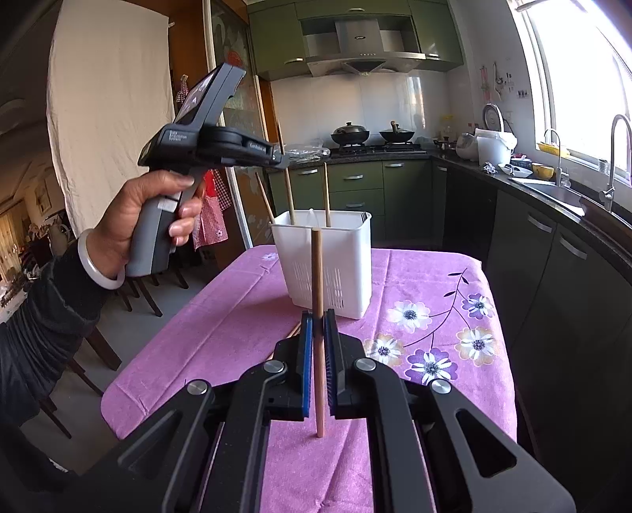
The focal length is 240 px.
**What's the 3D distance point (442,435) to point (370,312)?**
The distance is about 34.6 centimeters.

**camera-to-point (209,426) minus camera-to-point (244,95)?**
Looks like -135.6 centimeters.

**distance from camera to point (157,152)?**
About 15.1 centimeters.

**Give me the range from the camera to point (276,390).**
Depth: 7.3 centimeters.

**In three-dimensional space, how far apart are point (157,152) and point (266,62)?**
roughly 201.7 centimeters

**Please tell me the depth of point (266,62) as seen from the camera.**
Looks like 145.7 centimeters.

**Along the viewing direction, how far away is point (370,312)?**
38.8 centimeters or so.

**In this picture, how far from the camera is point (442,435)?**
Looks like 4.8 centimeters.

